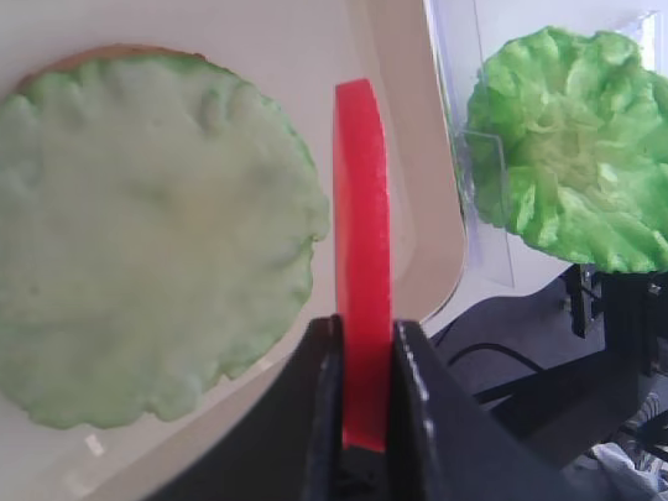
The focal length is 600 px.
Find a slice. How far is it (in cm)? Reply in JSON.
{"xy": [146, 210], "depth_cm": 17.9}
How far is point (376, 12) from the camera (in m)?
0.236
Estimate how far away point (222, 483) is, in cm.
6.6
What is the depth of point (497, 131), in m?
0.286
